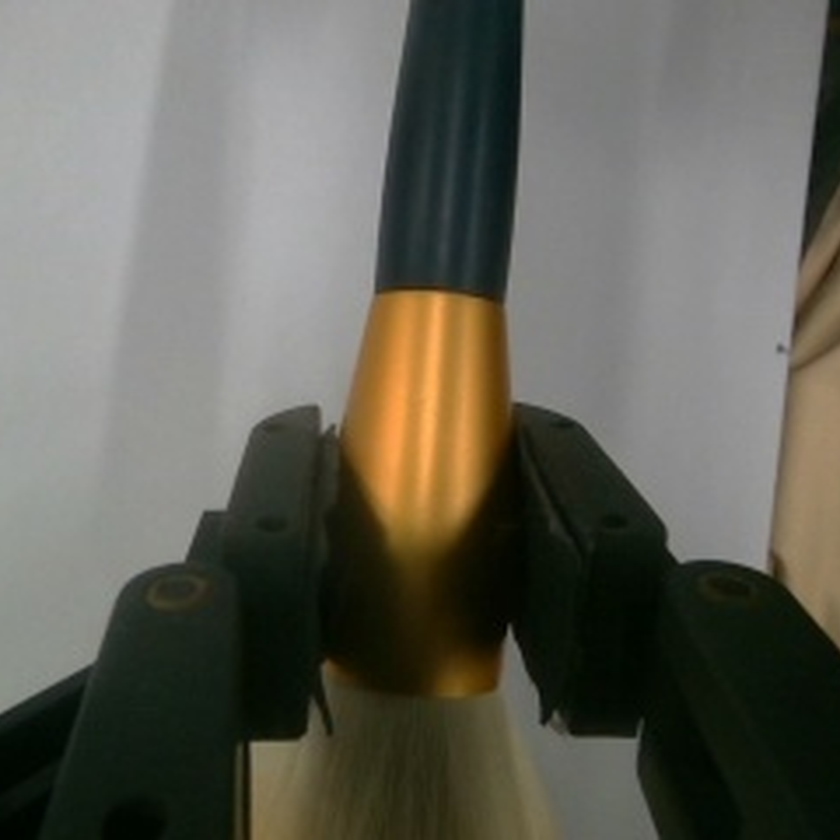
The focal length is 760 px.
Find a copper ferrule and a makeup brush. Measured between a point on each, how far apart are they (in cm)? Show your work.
Copper ferrule: at (418, 589), depth ≈ 8.0 cm
Makeup brush: at (418, 775), depth ≈ 7.8 cm
Difference in the image plane ≈ 1.9 cm
Depth difference = 8.0 - 7.8 = 0.2 cm
Distance = sqrt(difference in the image plane^2 + depth difference^2) = sqrt(1.9^2 + 0.2^2) = 1.9 cm
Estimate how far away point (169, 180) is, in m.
0.154
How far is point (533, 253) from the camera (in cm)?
16.5
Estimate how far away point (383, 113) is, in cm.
16.3
